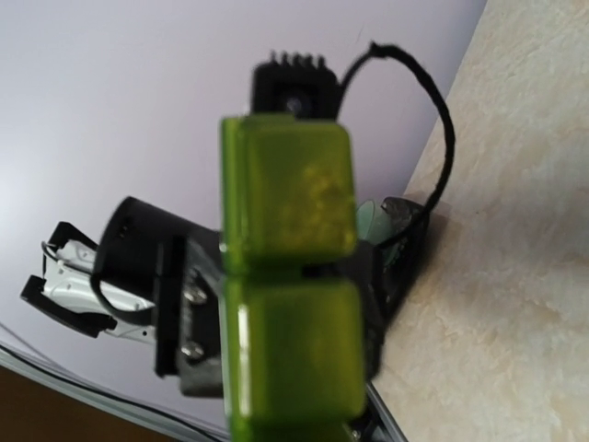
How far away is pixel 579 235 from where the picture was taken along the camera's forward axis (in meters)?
0.354

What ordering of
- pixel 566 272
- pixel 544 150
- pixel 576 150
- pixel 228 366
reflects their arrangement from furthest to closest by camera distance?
pixel 544 150, pixel 576 150, pixel 566 272, pixel 228 366

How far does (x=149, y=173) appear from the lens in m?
0.775

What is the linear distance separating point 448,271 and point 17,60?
0.760m

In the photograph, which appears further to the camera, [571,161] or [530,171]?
[530,171]

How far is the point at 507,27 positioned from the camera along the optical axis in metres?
0.641

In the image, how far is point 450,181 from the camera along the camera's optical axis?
63.3cm

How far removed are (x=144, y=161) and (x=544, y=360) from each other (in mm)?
658

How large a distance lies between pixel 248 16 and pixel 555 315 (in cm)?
66.1

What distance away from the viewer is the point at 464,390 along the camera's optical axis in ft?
1.358

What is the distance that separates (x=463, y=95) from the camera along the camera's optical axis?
0.705 meters

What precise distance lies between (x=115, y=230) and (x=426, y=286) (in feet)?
1.388

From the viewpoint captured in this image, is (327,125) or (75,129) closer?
(327,125)

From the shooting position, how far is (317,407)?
0.072m

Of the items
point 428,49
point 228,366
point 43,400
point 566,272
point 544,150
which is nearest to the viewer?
point 228,366

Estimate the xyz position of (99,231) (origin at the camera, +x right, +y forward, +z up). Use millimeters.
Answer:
(-326, 773, -18)

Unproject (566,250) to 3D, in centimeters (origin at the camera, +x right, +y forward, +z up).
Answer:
(23.3, 36.1, -2.5)

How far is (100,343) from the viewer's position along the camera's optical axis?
31.19 inches

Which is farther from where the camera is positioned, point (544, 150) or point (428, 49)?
point (428, 49)

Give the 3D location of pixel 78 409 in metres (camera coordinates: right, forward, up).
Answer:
(-0.675, 1.365, -0.600)

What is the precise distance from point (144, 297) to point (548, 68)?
50.1 centimetres

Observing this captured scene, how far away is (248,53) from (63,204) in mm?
409

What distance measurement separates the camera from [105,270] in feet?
0.852
